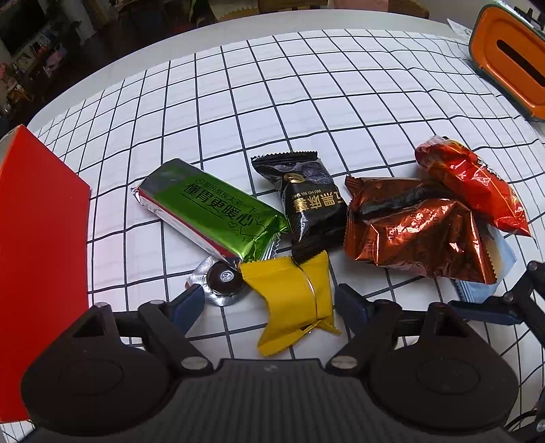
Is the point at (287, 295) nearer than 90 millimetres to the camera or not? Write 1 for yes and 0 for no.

0

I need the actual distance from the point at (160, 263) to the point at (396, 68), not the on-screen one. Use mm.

340 millimetres

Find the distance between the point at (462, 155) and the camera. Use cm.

11.4 centimetres

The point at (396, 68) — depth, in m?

0.248 metres

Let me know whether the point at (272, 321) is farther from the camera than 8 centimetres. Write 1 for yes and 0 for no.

1

